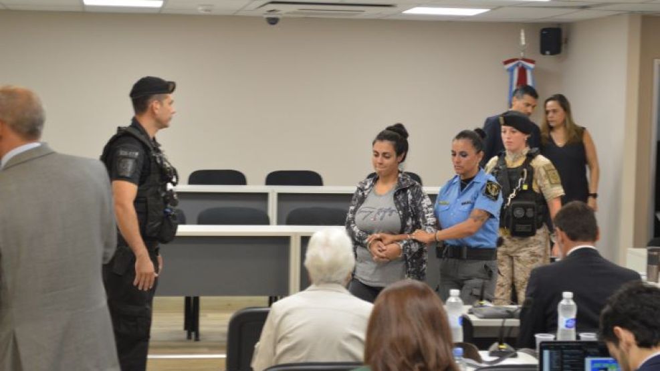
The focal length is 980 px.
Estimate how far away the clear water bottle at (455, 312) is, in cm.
419.1
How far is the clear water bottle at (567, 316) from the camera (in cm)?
398.6
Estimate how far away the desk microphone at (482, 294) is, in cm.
484.0
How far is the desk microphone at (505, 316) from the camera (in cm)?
410.5
